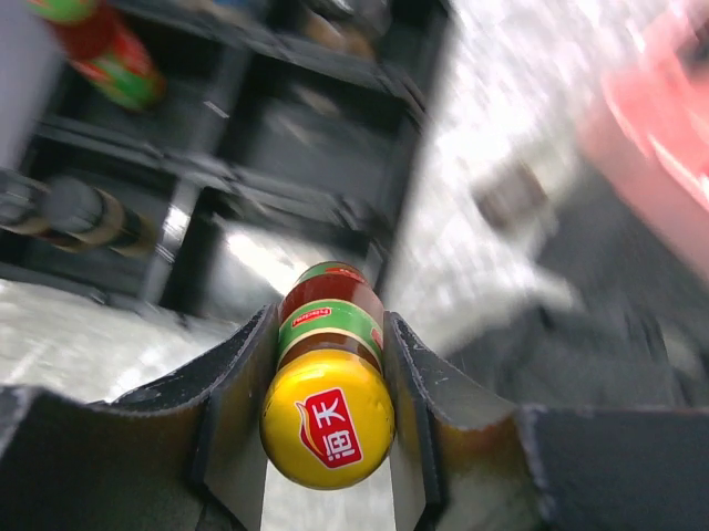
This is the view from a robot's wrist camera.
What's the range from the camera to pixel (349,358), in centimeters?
Close to 10.4 centimeters.

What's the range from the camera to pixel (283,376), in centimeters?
Close to 10.3 centimeters.

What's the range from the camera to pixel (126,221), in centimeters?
Close to 34.5 centimeters.

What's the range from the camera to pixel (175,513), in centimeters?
Close to 6.5 centimeters.

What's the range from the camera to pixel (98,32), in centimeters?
Close to 31.5 centimeters.

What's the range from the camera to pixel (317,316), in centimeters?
Close to 13.0 centimeters.

